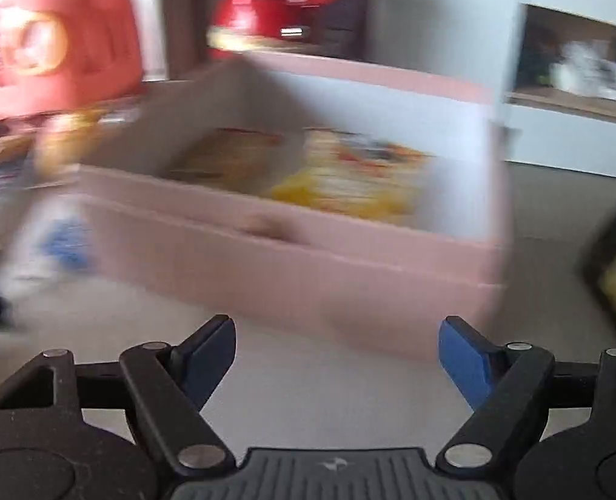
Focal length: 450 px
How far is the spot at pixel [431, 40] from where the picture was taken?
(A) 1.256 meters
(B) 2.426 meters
A
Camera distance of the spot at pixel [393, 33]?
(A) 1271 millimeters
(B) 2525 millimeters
A
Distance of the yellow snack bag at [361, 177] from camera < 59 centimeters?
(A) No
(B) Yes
B
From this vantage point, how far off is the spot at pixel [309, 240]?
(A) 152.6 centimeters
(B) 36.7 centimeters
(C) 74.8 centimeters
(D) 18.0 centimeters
D
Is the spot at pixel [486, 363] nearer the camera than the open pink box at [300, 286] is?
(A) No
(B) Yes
B
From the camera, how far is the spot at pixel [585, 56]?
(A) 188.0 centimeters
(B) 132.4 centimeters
B
